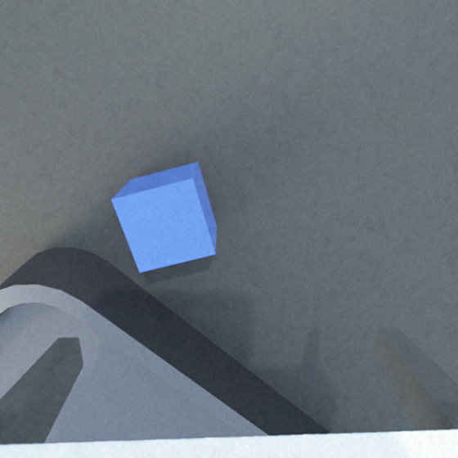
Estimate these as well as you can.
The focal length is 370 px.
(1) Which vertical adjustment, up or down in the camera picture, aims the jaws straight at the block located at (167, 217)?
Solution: Nudge it up.
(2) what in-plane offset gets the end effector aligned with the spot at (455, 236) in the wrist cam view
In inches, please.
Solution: 4.1 in to the right and 0.6 in up, roughly.
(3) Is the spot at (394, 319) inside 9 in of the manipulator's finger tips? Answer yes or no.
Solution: Yes
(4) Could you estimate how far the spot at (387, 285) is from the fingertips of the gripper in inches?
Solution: 3.9 in away.
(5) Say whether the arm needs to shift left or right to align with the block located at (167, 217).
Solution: For the block located at (167, 217), it's left.
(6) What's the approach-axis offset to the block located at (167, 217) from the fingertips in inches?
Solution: 1.2 in from the fingertips.
